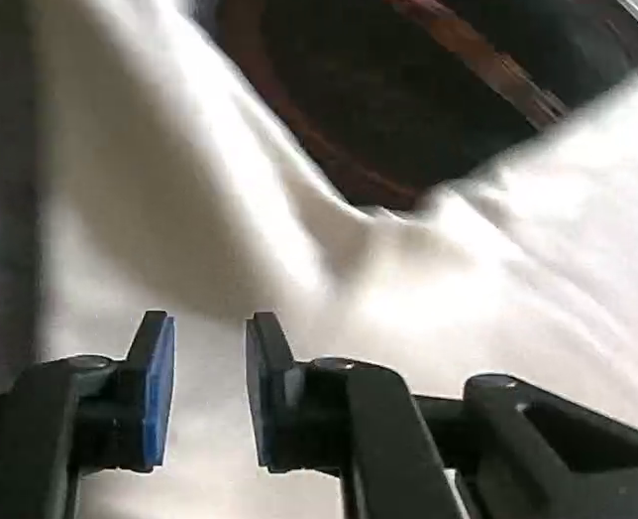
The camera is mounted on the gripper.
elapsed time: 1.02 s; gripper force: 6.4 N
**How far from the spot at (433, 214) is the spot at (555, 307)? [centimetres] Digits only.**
4.8

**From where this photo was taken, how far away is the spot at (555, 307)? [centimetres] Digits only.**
21.7

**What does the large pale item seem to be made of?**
It seems to be made of soft fabric.

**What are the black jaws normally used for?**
They are normally used for gripping and picking up objects.

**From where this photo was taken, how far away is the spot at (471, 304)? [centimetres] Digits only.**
21.1

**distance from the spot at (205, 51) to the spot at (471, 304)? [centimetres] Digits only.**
12.9

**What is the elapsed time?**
1.02 s

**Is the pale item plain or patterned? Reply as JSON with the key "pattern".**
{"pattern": "plain"}

